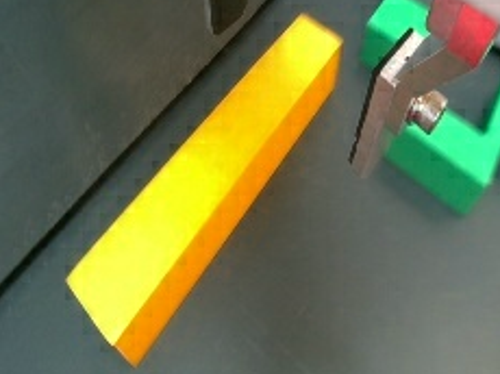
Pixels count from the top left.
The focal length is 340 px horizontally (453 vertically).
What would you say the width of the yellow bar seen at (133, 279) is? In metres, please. 0.052
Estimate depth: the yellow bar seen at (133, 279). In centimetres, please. 16.3
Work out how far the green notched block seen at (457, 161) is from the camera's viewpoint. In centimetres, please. 20.6
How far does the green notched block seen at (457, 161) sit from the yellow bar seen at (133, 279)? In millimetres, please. 190
